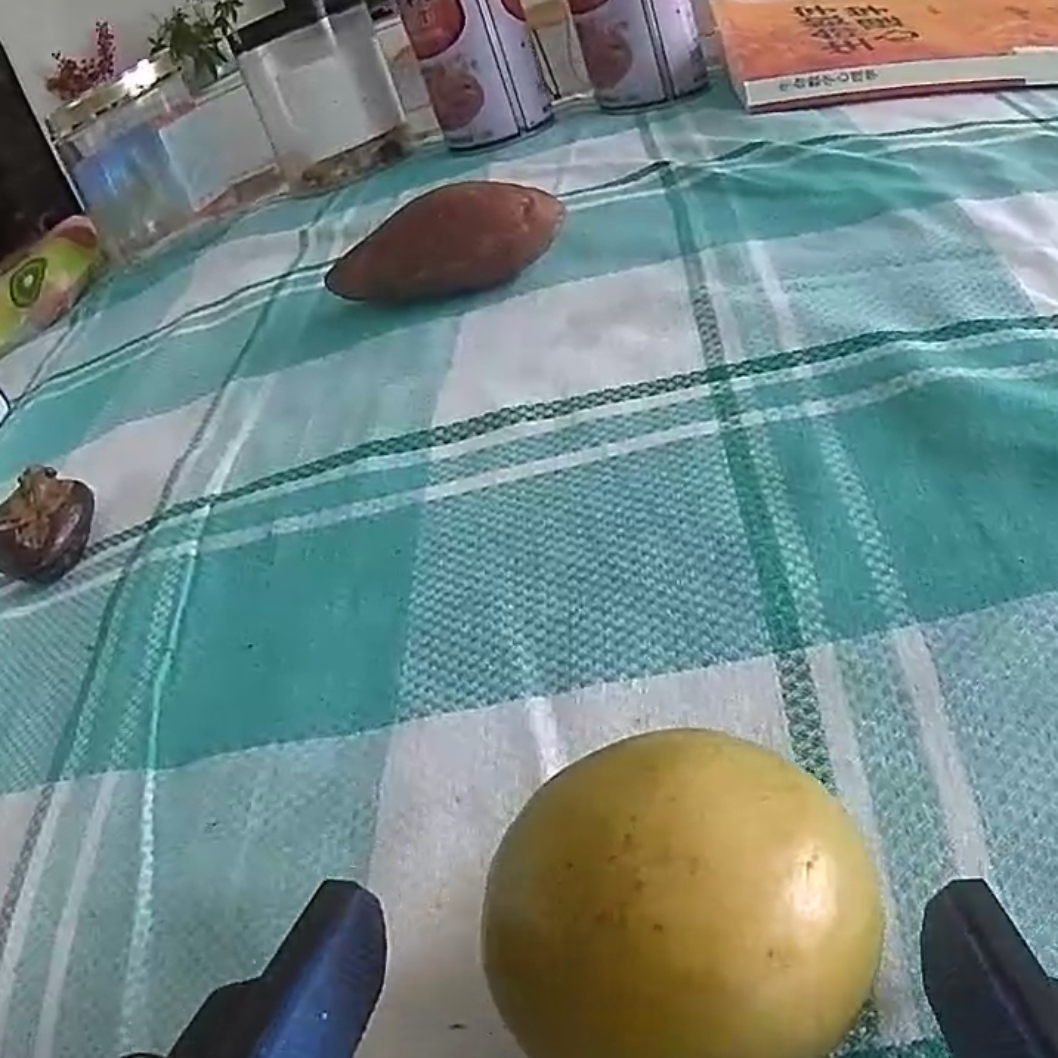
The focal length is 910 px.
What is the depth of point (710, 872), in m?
0.099
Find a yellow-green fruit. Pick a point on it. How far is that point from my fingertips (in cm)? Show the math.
Where the fingertips would meet: at (656, 906), depth ≈ 12.9 cm
Yellow-green fruit: at (678, 896), depth ≈ 9.8 cm
Forward = object depth − fingertip depth = 9.8 − 12.9 = -3.1 cm
Right of the fingertips ≈ 0.2 cm
Down from the fingertips ≈ -1.0 cm
Distance = √(forward² + right² + down²) = √((-3.1)² + 0.2² + (-1.0)²) = 3.3 cm
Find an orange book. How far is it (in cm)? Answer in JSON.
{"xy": [819, 49], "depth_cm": 36.9}
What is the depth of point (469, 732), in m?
0.170
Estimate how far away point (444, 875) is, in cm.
15.0
